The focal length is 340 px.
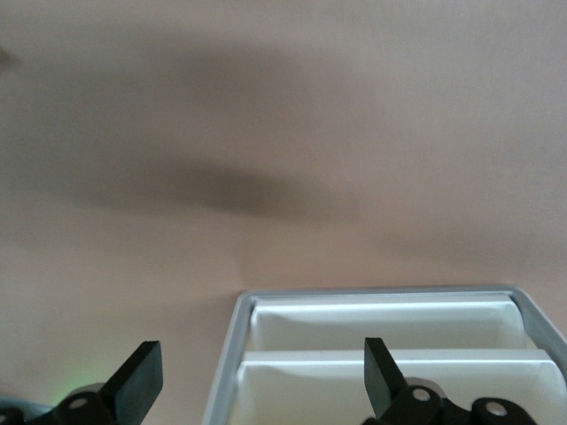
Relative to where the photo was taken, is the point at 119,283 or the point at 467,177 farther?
the point at 119,283

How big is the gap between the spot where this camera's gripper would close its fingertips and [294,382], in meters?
0.151

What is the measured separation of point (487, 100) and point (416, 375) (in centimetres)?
22.4

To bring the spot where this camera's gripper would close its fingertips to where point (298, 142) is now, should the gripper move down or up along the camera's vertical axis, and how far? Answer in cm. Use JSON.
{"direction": "up", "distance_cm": 12.4}

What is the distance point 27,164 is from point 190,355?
10.85 inches

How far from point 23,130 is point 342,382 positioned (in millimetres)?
346

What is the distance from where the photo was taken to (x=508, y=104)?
10.19 inches

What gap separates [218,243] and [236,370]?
4.63 inches

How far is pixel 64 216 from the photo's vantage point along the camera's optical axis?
0.334 meters

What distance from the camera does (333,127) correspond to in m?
0.276

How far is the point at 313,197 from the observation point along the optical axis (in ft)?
1.010

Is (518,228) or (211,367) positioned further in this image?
(211,367)

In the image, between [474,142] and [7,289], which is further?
[7,289]

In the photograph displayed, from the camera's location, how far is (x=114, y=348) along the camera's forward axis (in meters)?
0.428

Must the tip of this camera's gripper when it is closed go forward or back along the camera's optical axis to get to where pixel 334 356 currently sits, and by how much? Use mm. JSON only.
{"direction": "forward", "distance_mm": 124}

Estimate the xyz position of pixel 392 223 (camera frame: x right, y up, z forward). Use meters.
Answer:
(0.097, -0.007, 0.316)

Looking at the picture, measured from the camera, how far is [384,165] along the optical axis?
289mm

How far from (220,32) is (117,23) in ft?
0.248

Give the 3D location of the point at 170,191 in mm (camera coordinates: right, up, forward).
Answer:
(-106, 23, 314)

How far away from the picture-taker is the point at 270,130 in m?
0.280

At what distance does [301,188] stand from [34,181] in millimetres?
248

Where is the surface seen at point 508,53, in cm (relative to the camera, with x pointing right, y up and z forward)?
(15.9, 11.6, 24.2)

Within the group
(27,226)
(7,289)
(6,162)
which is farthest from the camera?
(7,289)

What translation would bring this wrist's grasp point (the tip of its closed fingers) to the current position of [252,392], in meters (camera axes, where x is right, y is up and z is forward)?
(-0.019, -0.087, 0.125)

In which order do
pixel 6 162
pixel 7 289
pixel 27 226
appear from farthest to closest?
1. pixel 7 289
2. pixel 27 226
3. pixel 6 162

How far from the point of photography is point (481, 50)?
0.242 meters

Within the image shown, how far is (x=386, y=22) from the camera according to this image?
23.8 cm
